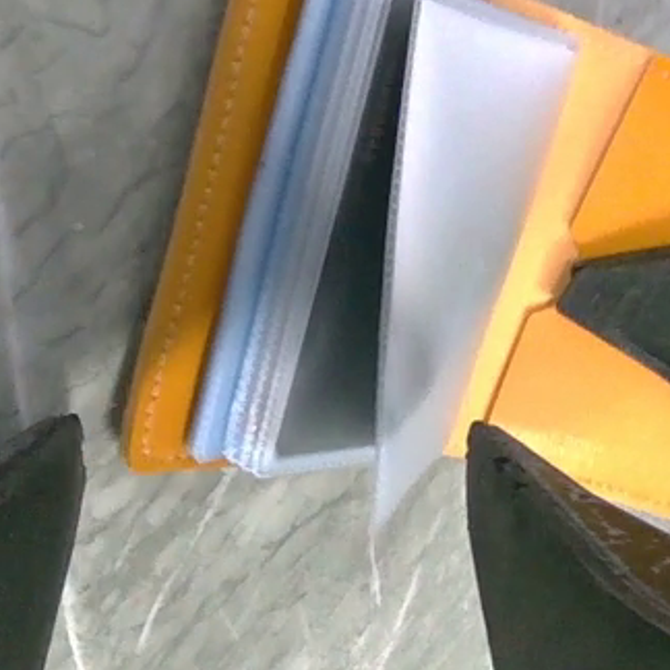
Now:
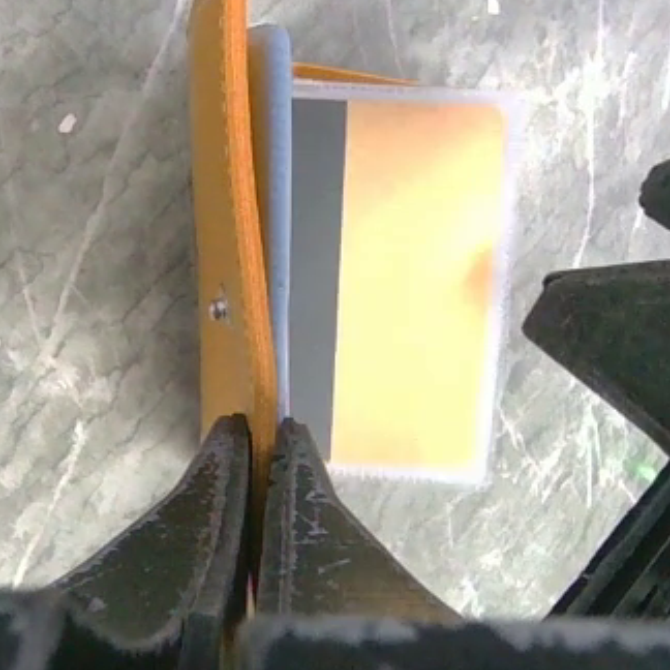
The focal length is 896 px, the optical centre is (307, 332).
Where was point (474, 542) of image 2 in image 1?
hidden
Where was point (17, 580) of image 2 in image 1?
[151, 616]
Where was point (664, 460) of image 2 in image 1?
out of view
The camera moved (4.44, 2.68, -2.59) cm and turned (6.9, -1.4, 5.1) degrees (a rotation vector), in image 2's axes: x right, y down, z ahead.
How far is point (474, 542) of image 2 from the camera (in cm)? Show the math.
In image 1: hidden, so can't triangulate
Estimated depth ≈ 30.3 cm
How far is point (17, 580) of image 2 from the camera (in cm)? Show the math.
In image 1: (151, 616)
Lens distortion: small
Without the rotation = (151, 616) rotated by (-6.9, 1.4, -5.1) degrees = (198, 751)
Parallax in x = 198 − 17 = 181 px
Pixels from centre = 198 − 307 = -109 px
Depth = (focal length × move right − pixels from centre × move ahead) / parallax = (896 × 4.44 − (-109) × (-2.59)) / 181 = (3978.24 − 282.31) / 181 = 3695.93 / 181 = 20.4 cm
